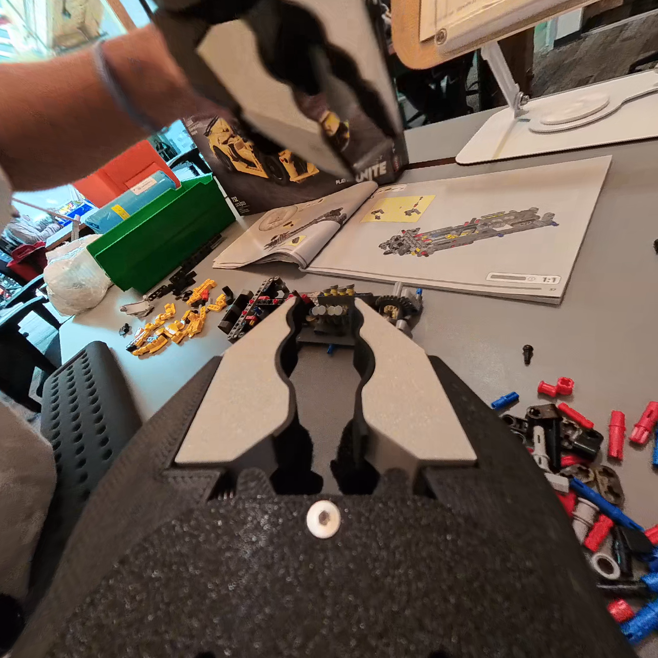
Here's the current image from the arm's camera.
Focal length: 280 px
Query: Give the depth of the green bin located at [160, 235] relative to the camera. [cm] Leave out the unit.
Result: 54.8
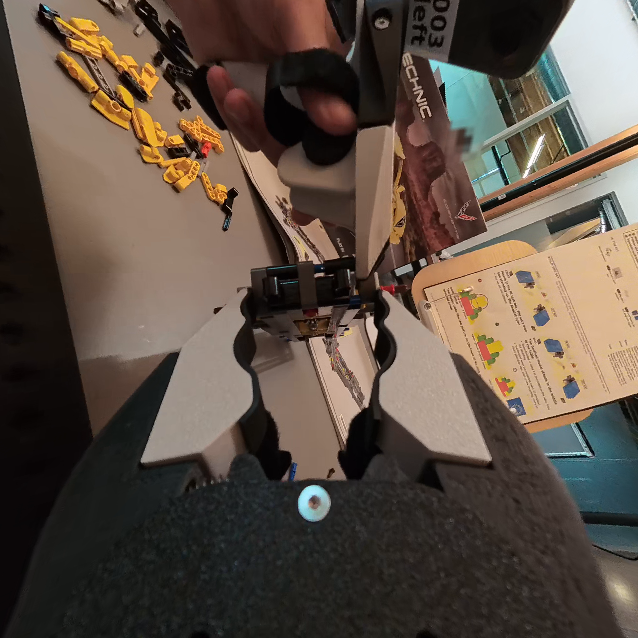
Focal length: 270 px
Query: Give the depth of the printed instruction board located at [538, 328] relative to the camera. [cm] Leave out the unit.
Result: 48.4
